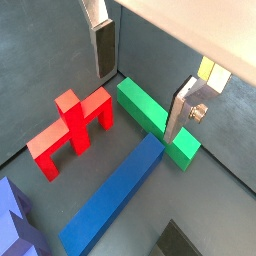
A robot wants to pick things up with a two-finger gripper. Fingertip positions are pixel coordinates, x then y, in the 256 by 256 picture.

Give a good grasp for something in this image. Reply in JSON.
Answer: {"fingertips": [[55, 107], [69, 141]]}

